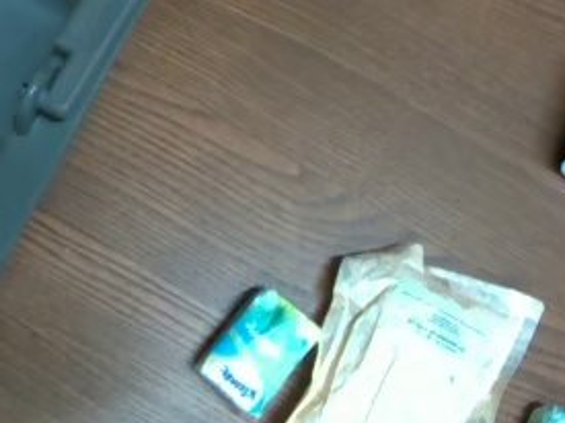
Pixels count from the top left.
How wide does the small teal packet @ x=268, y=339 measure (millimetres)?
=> 50
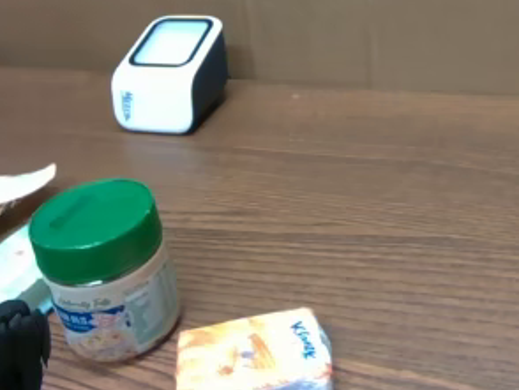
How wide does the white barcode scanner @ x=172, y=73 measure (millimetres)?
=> 114
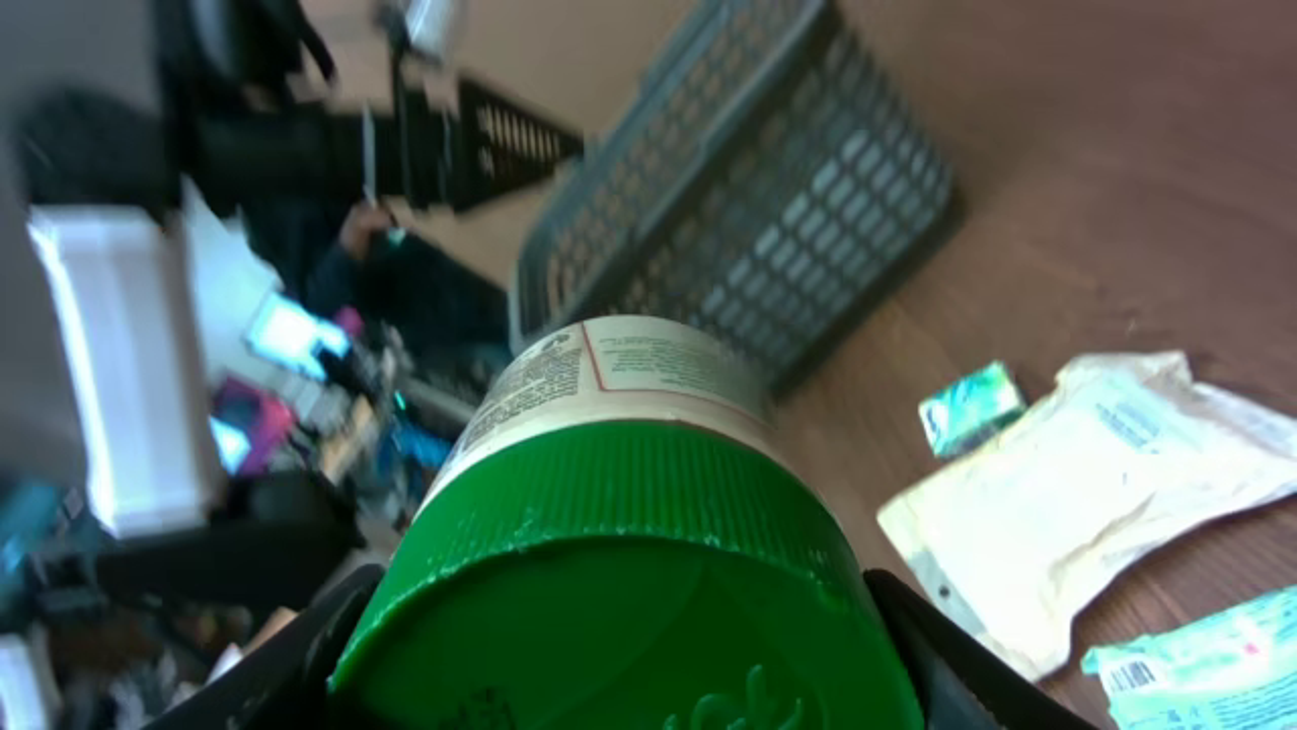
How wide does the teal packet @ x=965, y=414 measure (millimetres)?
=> 49
